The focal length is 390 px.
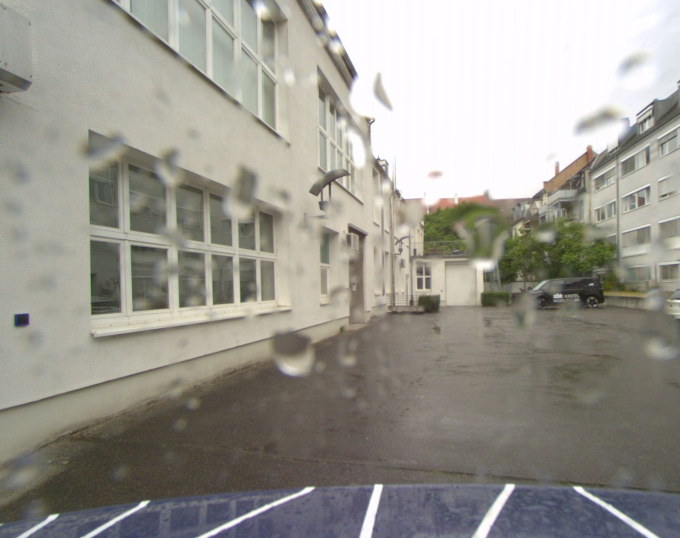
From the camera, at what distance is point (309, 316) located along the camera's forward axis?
31.9 feet

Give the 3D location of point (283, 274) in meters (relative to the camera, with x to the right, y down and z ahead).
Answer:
(-1.18, 0.13, 8.79)

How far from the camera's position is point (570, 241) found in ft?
105

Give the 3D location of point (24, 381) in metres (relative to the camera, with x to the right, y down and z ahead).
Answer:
(-2.75, 1.01, 3.70)

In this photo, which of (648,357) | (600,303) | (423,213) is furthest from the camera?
(423,213)

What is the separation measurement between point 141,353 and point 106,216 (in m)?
1.71

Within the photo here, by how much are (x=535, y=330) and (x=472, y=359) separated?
6.41 m

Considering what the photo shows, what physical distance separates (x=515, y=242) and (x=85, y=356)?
41829 mm

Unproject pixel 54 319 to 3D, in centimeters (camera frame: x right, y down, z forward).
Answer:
(-268, 49, 400)

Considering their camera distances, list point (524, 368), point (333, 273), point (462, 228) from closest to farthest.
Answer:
point (524, 368), point (333, 273), point (462, 228)

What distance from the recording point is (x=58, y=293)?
404 centimetres

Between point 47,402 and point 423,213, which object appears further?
point 423,213

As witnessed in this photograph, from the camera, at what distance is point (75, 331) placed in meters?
4.18

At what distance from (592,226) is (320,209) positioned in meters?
32.7

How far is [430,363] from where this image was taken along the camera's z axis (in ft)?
25.3

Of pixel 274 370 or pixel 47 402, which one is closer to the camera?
pixel 47 402

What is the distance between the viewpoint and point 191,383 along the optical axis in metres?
5.72

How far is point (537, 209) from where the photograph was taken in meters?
54.7

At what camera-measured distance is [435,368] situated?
720cm

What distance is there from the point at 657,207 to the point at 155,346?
34.2m

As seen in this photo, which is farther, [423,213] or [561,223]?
[423,213]

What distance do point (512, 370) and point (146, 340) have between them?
5932mm

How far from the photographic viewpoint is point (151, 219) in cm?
812
